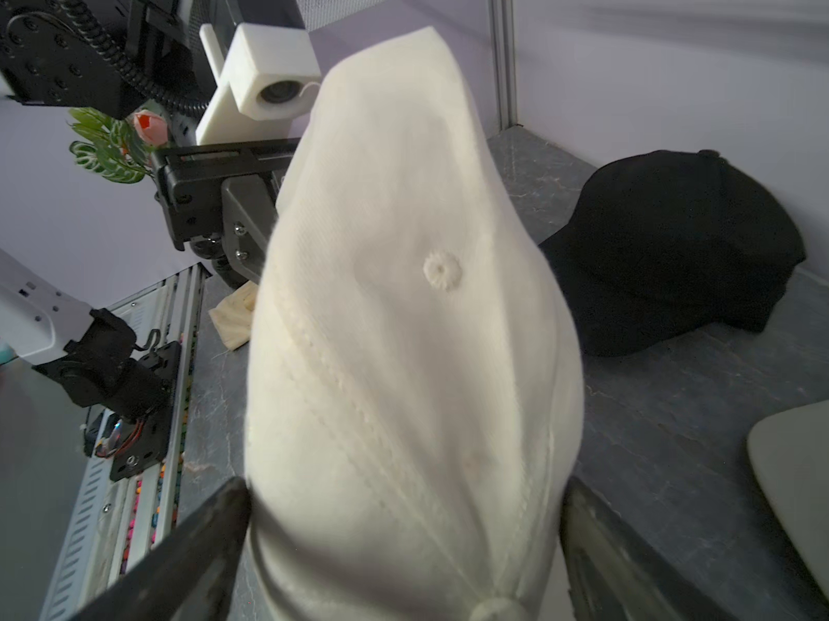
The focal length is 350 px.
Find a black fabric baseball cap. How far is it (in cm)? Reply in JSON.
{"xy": [677, 249], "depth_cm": 31.3}
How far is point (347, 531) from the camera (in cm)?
7.8
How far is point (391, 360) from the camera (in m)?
0.081
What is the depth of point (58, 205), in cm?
60.7
